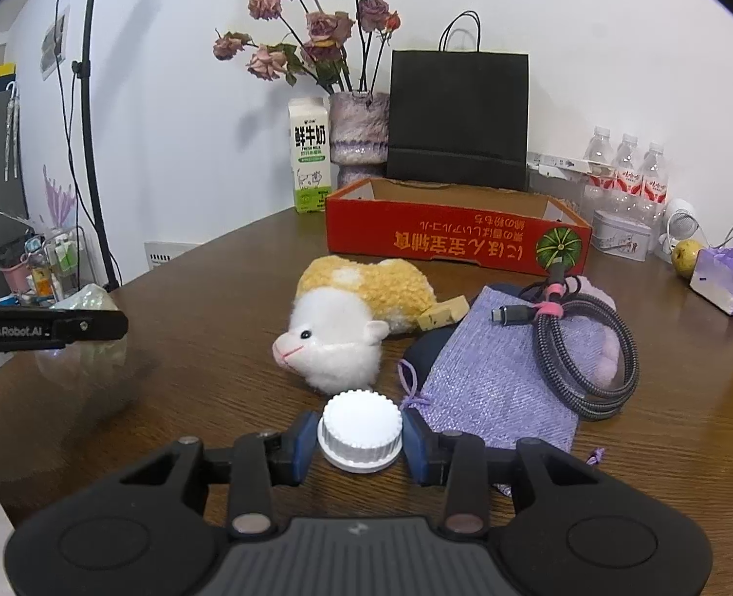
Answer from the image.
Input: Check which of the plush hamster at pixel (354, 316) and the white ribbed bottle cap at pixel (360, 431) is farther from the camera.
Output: The plush hamster
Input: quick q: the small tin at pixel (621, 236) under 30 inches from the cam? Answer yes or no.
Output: Yes
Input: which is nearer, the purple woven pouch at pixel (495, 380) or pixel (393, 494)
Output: Pixel (393, 494)
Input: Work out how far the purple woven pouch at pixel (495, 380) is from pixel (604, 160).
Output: 24.8 inches
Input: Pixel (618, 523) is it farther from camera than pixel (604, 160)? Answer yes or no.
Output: No
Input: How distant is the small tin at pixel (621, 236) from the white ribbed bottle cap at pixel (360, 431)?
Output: 24.0 inches
